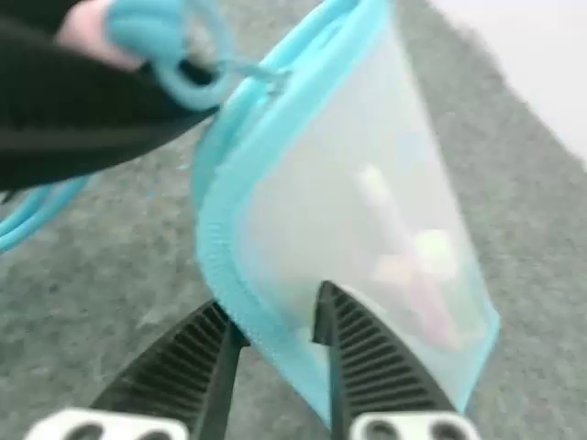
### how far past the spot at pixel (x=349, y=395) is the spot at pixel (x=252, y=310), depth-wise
3.5 centimeters

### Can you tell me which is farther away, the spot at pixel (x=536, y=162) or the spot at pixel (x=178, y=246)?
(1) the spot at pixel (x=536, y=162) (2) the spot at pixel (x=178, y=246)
1

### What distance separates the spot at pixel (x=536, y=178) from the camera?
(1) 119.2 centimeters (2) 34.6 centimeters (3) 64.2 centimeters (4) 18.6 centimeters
2

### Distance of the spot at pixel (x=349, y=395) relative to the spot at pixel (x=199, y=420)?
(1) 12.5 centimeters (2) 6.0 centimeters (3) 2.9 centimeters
3

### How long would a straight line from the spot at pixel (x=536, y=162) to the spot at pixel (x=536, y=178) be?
1.7 centimeters

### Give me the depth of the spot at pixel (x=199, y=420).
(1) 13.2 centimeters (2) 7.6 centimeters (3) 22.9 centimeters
2

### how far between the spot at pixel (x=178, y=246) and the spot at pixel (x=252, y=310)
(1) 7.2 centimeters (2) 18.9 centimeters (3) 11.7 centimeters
3

